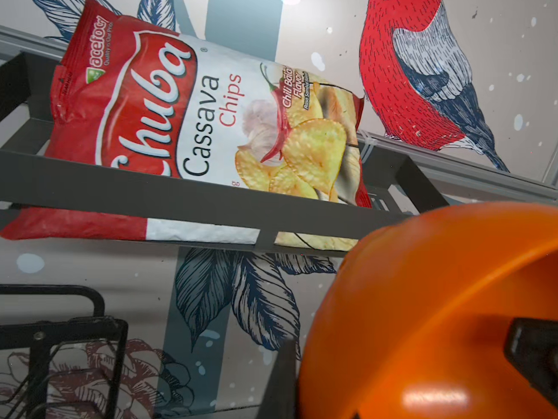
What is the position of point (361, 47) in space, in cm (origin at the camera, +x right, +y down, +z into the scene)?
(11.2, -20.5, 36.8)

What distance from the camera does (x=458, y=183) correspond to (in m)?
0.417

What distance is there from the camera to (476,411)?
0.119 m

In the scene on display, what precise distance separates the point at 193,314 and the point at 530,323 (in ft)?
1.356

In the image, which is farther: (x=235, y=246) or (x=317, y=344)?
(x=235, y=246)

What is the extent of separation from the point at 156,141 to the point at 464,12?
1.504 ft

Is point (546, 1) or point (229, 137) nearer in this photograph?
point (229, 137)

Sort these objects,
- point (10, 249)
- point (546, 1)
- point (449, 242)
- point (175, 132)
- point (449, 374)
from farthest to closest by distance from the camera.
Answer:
point (546, 1) > point (10, 249) > point (175, 132) > point (449, 374) > point (449, 242)

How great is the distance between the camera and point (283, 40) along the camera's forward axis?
0.344m

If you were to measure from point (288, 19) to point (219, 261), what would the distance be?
0.310 metres

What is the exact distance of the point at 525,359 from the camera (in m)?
0.097

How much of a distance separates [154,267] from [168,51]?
26.4 centimetres

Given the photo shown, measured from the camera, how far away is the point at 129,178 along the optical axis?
0.611 feet

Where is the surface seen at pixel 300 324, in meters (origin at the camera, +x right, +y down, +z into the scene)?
(0.038, 0.178, 0.500)

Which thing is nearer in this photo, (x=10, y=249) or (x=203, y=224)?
(x=203, y=224)

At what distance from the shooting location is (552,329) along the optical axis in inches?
3.68

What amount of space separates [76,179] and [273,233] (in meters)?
0.134

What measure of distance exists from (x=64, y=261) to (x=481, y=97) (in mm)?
633

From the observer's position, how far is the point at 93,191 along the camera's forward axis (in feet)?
0.619

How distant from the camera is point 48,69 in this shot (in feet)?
0.818

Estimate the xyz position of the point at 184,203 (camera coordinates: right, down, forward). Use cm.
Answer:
(-6.4, -0.5, 20.6)

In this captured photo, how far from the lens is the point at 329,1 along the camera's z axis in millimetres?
340

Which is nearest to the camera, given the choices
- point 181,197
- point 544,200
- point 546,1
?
point 181,197
